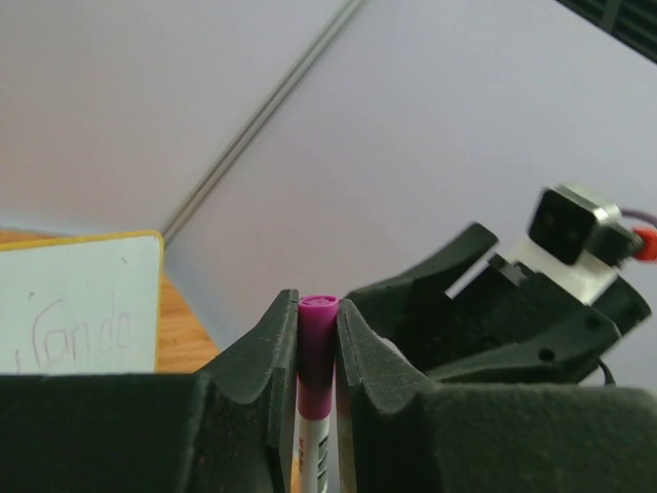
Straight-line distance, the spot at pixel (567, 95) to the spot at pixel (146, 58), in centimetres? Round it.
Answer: 73 centimetres
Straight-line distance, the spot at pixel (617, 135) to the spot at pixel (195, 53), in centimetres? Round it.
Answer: 75 centimetres
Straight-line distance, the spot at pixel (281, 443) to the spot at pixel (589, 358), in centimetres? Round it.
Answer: 22 centimetres
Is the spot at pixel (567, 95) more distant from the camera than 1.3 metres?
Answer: no
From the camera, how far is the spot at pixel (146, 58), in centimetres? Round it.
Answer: 74 centimetres
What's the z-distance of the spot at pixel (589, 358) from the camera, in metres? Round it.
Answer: 0.24 metres
